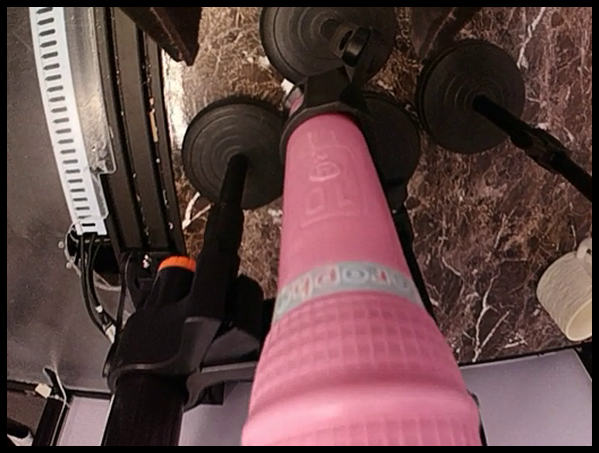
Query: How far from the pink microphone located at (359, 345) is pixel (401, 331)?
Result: 8 mm
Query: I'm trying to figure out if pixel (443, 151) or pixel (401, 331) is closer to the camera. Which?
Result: pixel (401, 331)
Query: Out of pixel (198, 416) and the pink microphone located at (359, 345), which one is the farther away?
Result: pixel (198, 416)
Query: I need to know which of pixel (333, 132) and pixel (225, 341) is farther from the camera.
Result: pixel (225, 341)
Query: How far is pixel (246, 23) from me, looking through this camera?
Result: 291 mm
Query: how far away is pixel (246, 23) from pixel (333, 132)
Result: 216 mm
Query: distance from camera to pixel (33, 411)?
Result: 2036 mm
